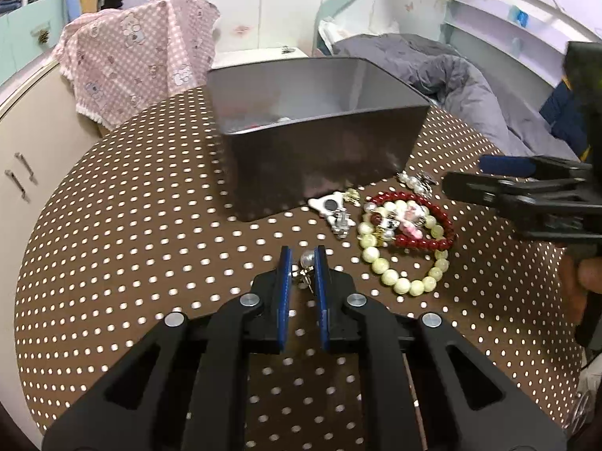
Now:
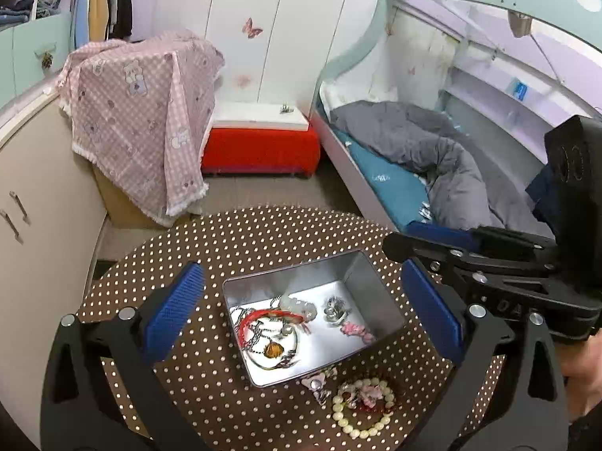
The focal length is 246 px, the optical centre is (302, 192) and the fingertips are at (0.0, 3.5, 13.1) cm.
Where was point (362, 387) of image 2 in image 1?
[396, 211]
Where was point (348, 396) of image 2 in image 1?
[379, 221]
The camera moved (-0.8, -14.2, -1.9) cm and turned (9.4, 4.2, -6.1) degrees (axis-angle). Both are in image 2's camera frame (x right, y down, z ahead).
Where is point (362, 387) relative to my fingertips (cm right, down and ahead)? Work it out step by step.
Match in image 1: (396, 211)
Lens distortion: too large to triangulate
Depth by eye ≈ 17.4 cm
Right of the camera ≈ 5.7 cm
Down from the camera ≈ 18.6 cm
Offset = (right, down, depth) - fingertips = (5.7, 18.6, 17.4) - (0.0, 3.5, 13.1) = (5.7, 15.1, 4.3) cm
Would the fingertips close on that exact spot? no
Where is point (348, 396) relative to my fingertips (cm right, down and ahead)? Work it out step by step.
Match in image 1: (379, 221)
Lens distortion: too large to triangulate
Depth by eye ≈ 16.4 cm
Right of the camera ≈ 4.2 cm
Down from the camera ≈ 18.8 cm
Offset = (right, down, depth) - fingertips = (4.2, 18.8, 16.4) - (0.0, 3.5, 13.1) = (4.2, 15.3, 3.3) cm
Would the fingertips close on that exact spot? no
